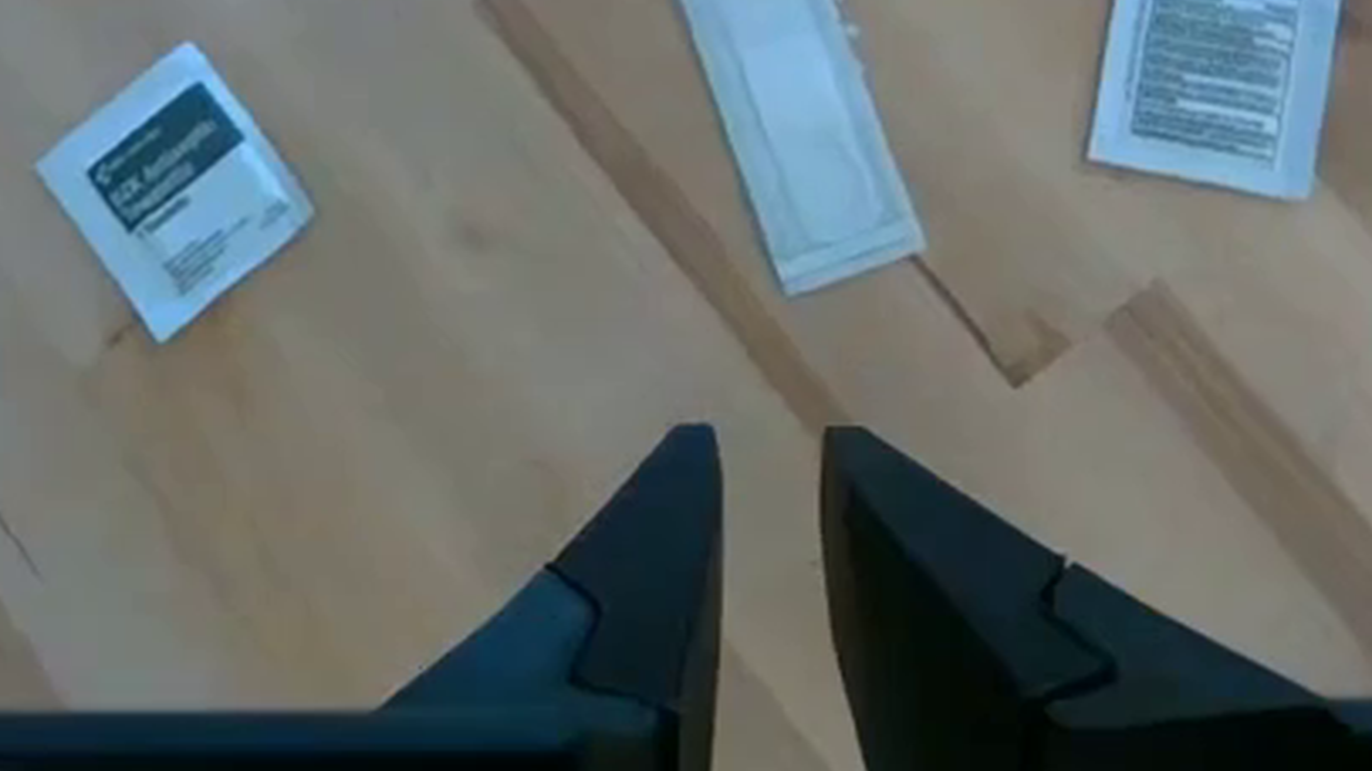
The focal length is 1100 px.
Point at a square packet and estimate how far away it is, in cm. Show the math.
Location: (1218, 62)
Edge pixels: (1105, 49), (1328, 87)
Apparent size = sqrt((1328 - 1105)^2 + (87 - 49)^2) = 226 px
True size: about 5.3 cm
Depth = focal length * true size / apparent size = 1100 * 5.3 / 226 = 25.8 cm
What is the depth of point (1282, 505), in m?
0.248
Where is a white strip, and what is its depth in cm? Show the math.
Location: (789, 96)
Edge pixels: (722, 125), (864, 72)
Apparent size = sqrt((864 - 722)^2 + (125 - 72)^2) = 152 px
True size: about 3.6 cm
Depth = focal length * true size / apparent size = 1100 * 3.6 / 152 = 26.1 cm
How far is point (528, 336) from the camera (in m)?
0.260
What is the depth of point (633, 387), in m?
0.258
